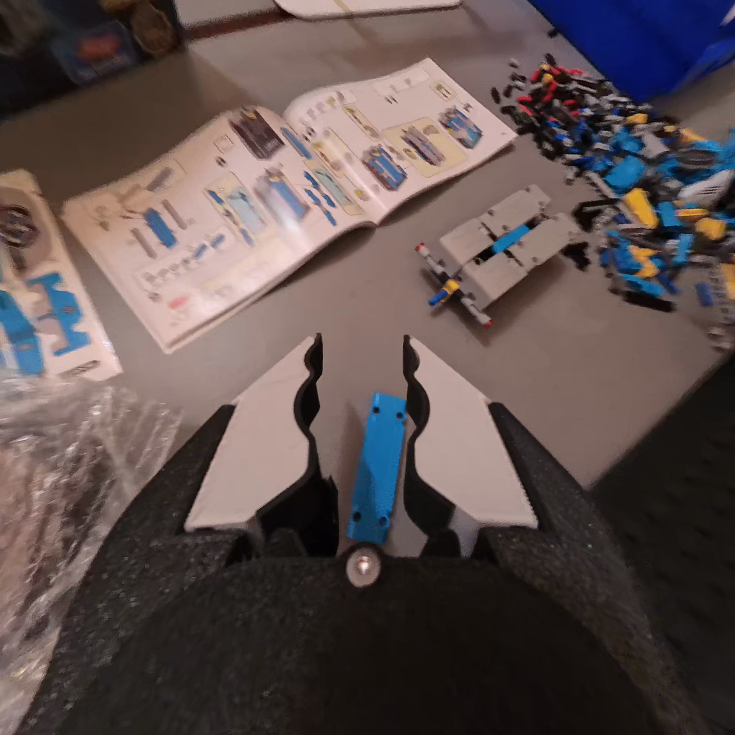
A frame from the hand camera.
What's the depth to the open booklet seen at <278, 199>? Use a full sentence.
The estimated depth of the open booklet seen at <278, 199> from the camera is 22.6 centimetres.

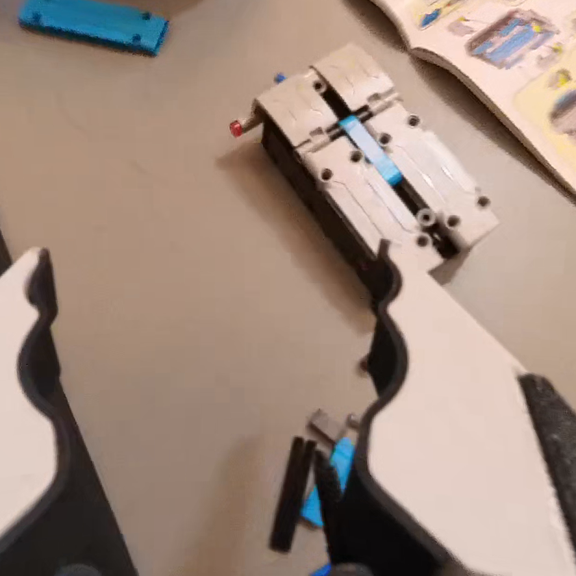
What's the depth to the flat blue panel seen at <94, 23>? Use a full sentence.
The estimated depth of the flat blue panel seen at <94, 23> from the camera is 29.5 centimetres.

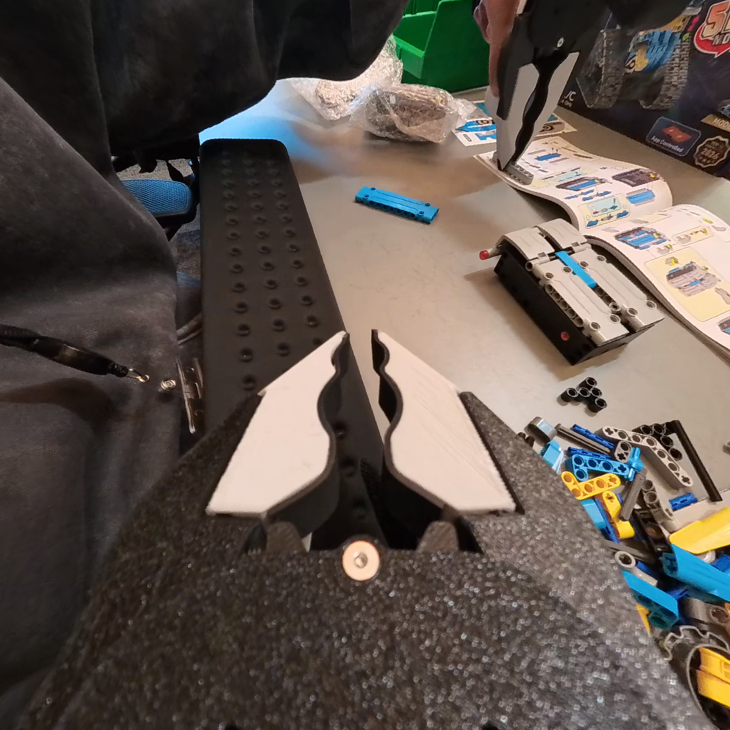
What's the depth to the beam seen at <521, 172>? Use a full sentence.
The estimated depth of the beam seen at <521, 172> from the camera is 34.9 centimetres.

